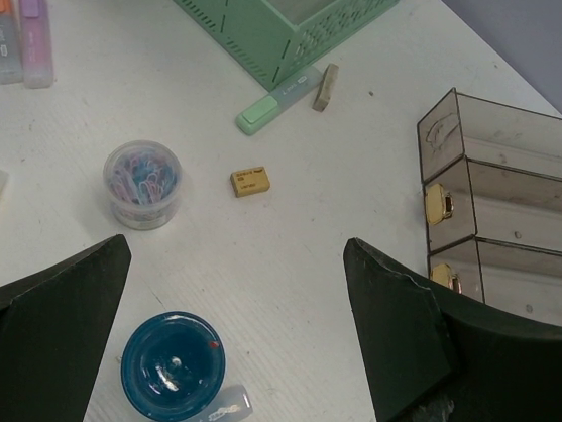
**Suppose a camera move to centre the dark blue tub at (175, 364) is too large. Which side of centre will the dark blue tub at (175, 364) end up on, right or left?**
right

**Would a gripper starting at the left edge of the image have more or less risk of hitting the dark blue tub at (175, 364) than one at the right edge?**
more

